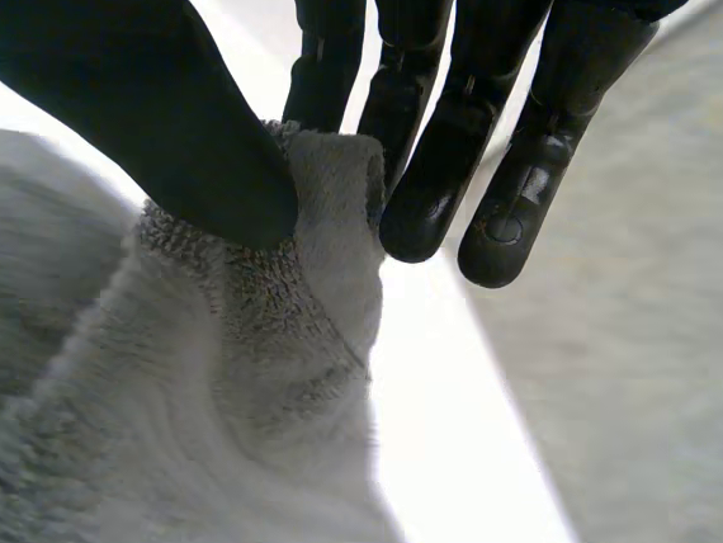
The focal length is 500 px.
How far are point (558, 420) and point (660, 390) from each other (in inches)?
4.58

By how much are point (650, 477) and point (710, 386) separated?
117 millimetres

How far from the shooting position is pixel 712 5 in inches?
28.52

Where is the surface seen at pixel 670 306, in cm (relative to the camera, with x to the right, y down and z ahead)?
(36.3, 4.1, 60.0)

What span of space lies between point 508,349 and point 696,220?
277mm

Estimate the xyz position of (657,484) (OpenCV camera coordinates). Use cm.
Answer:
(31.3, 22.5, 53.7)

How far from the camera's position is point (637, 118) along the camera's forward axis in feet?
2.365

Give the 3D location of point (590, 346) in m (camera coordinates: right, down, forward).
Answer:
(0.285, 0.094, 0.633)

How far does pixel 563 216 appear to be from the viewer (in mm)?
726

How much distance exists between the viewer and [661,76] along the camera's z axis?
0.725 metres

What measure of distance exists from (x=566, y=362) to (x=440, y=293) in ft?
0.585

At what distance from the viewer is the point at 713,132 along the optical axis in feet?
2.142

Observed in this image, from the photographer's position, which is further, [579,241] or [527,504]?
[579,241]

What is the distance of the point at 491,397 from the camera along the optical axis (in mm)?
611

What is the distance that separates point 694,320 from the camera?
1.902ft

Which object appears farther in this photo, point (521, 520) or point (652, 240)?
point (652, 240)

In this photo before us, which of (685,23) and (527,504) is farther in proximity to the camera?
(685,23)

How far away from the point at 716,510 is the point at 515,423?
21.0 cm

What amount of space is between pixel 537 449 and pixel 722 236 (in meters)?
0.332

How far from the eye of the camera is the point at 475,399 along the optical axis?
55.6 centimetres

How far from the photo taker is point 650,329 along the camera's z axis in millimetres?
603
